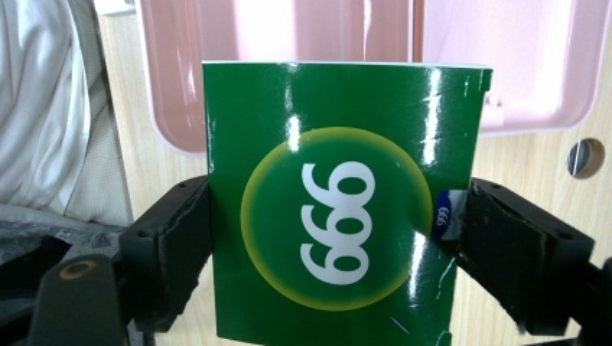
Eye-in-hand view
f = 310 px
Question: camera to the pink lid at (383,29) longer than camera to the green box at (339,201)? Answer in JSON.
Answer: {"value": true}

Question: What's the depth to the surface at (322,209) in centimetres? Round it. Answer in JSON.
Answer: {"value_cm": 9}

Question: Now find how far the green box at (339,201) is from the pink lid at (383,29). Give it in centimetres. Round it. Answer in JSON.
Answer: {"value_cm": 27}

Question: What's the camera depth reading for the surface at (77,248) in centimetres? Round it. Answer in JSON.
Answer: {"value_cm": 41}

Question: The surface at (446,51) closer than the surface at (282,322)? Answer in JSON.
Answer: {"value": false}

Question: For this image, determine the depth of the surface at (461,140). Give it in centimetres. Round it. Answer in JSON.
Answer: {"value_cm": 8}

